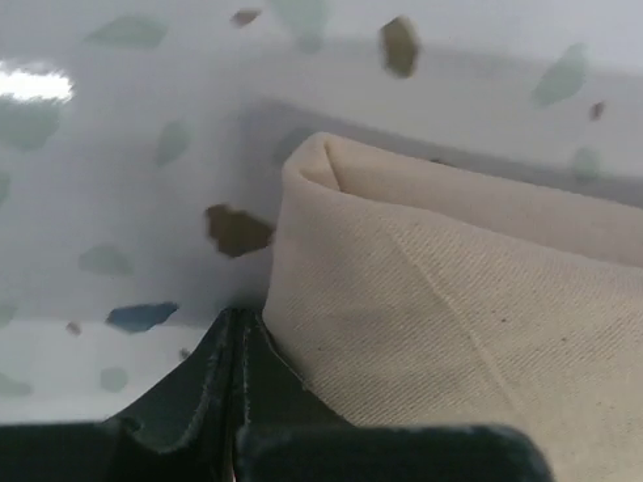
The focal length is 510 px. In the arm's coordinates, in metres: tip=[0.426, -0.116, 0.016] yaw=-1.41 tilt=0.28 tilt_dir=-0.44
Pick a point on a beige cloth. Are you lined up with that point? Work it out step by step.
Beige cloth: at (441, 294)
Spot straight below the gripper: (240, 311)
Gap right in the picture ≈ 0.039 m
Gap up in the picture ≈ 0.031 m
Picture right, in the arm's axes = (cos(yaw), sin(yaw)) = (cos(-1.41), sin(-1.41)) = (0.160, -0.987)
Picture up, in the arm's axes = (-sin(yaw), cos(yaw)) = (0.987, 0.160)
Move = gap right * picture right + gap up * picture up = 0.039 * (0.160, -0.987) + 0.031 * (0.987, 0.160) = (0.037, -0.034) m
New position = tip + move = (0.426, -0.116) + (0.037, -0.034) = (0.463, -0.150) m
Distance to move = sqrt(0.037^2 + (-0.034)^2) = 0.050 m
Lined up (within 0.02 m)? 0.050 >= 0.02, so no
